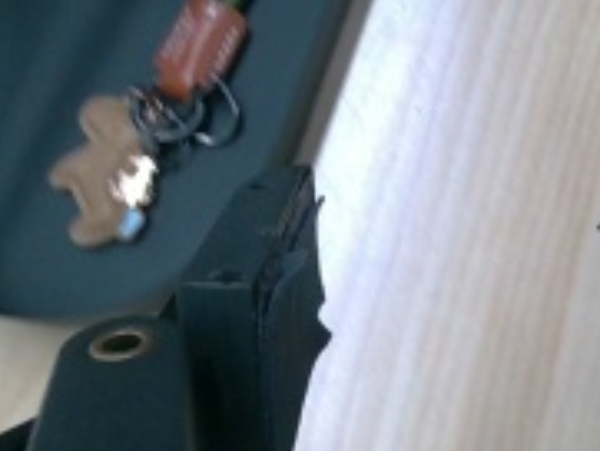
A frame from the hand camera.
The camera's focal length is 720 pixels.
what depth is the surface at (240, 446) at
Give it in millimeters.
83
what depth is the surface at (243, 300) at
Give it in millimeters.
79
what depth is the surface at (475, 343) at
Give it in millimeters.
245
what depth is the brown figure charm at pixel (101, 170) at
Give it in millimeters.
285
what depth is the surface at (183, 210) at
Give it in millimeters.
277
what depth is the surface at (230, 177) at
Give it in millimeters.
277
